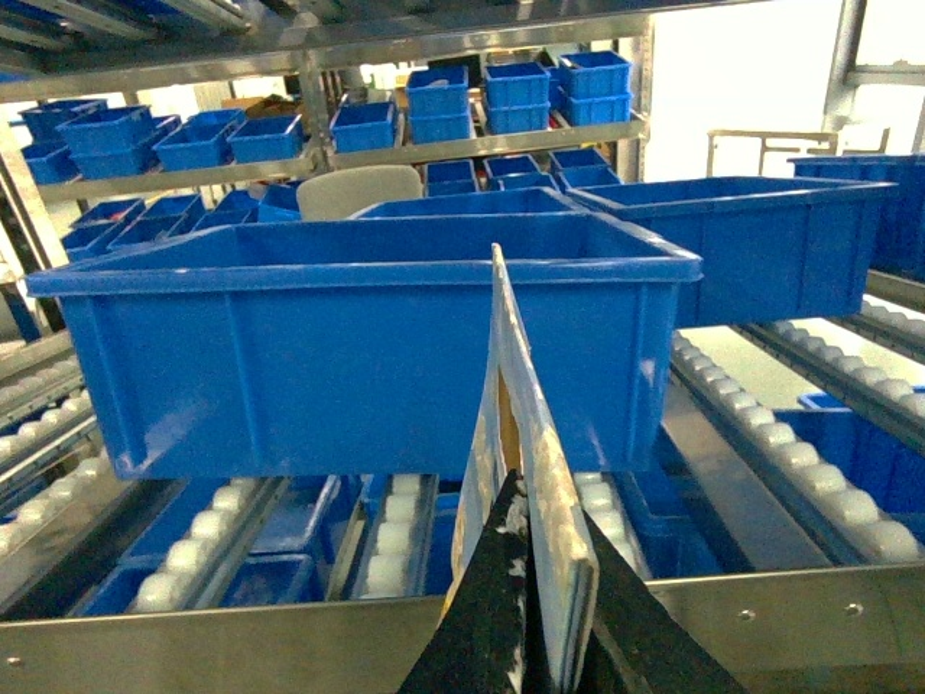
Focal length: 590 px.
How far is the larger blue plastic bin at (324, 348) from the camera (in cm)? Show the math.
True size ≈ 44.4 cm
Edges: (80, 355), (670, 340)
Apparent size = √((670 - 80)² + (355 - 340)²) = 590 px
Distance from the camera = focal length · true size / apparent size = 590 · 44.4 / 590 = 44.4 cm
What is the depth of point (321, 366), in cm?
43.9
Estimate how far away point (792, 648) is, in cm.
32.3
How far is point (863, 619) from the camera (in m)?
0.32
